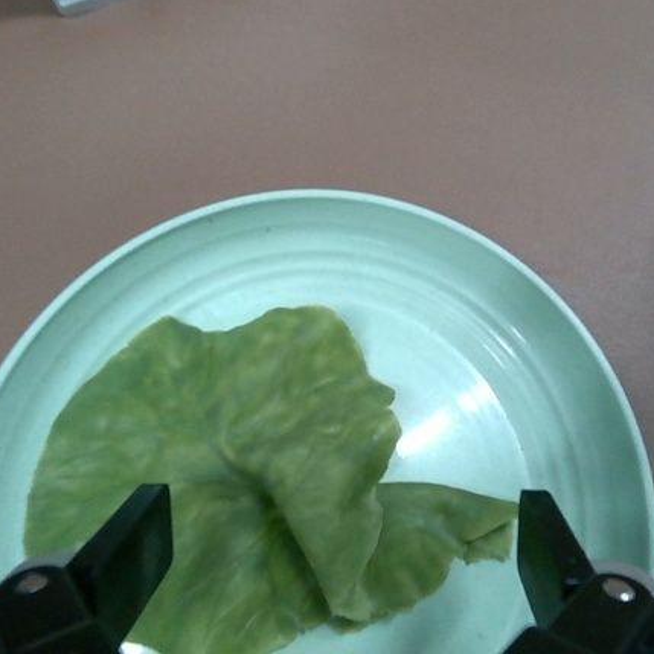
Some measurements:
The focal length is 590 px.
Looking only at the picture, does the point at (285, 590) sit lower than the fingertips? yes
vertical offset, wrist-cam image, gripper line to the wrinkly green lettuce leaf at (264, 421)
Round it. up by 2 cm
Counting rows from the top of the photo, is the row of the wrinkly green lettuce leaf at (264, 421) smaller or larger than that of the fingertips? smaller
